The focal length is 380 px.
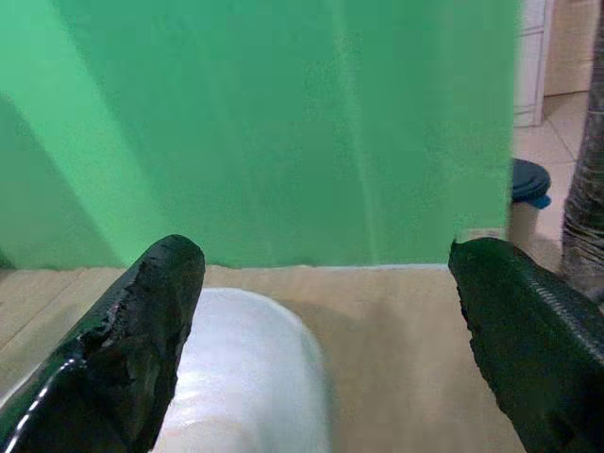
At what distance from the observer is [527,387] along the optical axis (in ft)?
0.232

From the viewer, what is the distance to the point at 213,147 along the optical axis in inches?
10.55

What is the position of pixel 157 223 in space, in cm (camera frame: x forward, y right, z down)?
(33.2, -12.4, 0.0)

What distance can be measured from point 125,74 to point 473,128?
220 mm

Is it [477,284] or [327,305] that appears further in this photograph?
[327,305]

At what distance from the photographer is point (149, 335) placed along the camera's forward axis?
6.9 centimetres

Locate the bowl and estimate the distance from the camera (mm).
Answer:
[248,377], 212 mm

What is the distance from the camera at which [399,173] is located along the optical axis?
0.240m

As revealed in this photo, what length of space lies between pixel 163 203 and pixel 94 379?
272mm

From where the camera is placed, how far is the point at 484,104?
0.202 metres

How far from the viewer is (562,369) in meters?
0.061

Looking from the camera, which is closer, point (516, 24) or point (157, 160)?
point (516, 24)

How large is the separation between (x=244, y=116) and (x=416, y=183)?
117 millimetres

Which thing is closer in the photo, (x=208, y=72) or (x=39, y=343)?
(x=208, y=72)

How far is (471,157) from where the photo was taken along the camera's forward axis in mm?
221

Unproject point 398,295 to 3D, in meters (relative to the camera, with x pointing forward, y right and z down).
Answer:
(0.263, 0.068, 0.050)

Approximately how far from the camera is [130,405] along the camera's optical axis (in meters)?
0.064

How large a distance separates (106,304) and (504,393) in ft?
0.261
